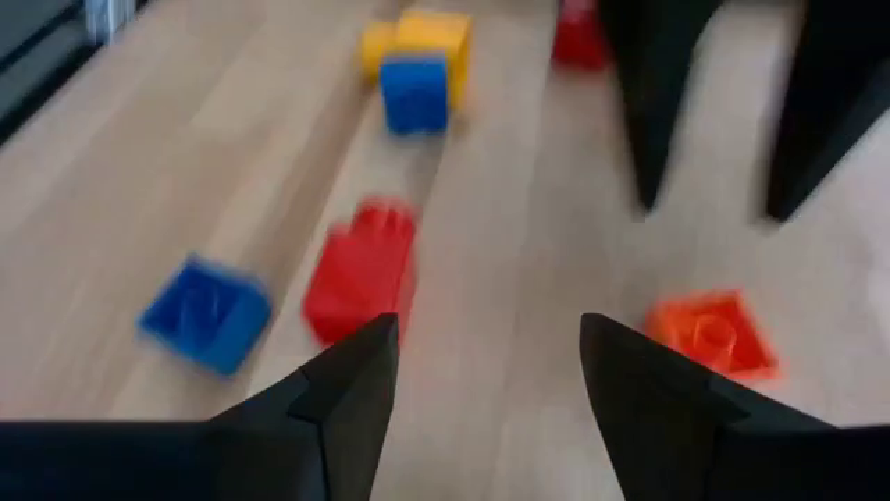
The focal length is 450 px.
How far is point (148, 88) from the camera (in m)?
0.264
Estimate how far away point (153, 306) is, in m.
0.160
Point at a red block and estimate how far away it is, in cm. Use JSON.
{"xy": [362, 267], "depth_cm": 15.6}
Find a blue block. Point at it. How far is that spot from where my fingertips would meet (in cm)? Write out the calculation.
Where the fingertips would meet: at (491, 329), depth ≈ 10.9 cm
Blue block: at (206, 313), depth ≈ 16.1 cm
Ahead = object depth − fingertip depth = 16.1 − 10.9 = 5.2 cm
Right of the fingertips ≈ -9.7 cm
Down from the fingertips ≈ 0.4 cm
Straight-line distance = √(ahead² + right² + down²) = √(5.2² + (-9.7)² + 0.4²) = 11.0 cm
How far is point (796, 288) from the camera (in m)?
0.183
